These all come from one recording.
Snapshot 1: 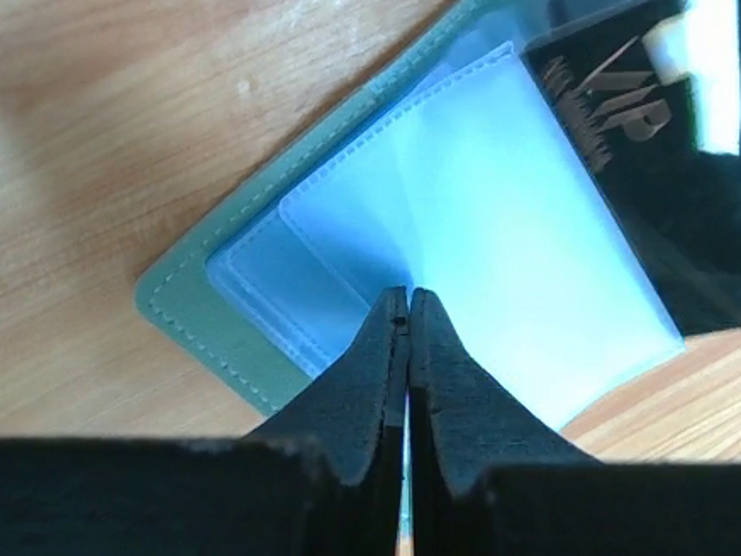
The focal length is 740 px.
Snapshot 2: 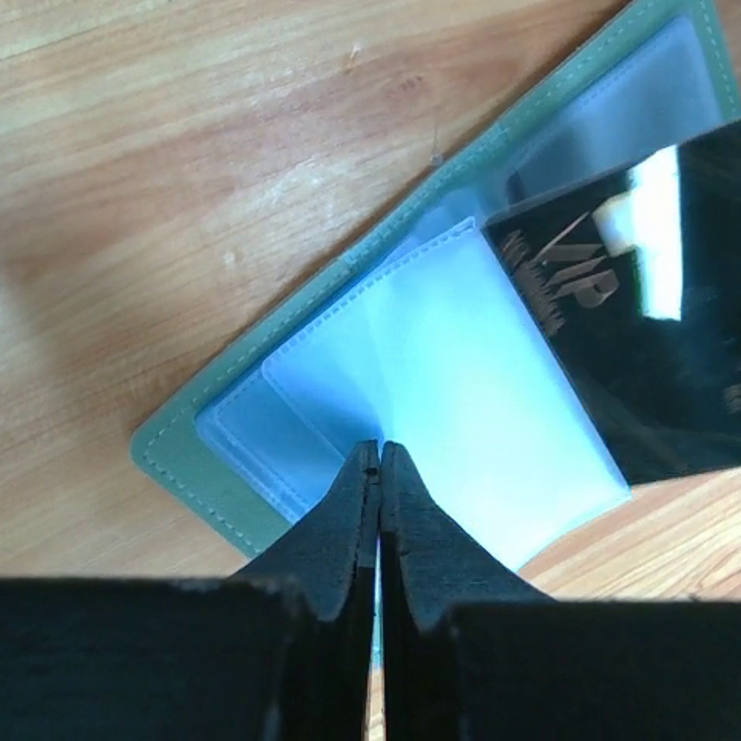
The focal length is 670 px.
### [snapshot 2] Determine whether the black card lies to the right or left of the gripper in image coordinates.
right

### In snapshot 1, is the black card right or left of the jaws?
right

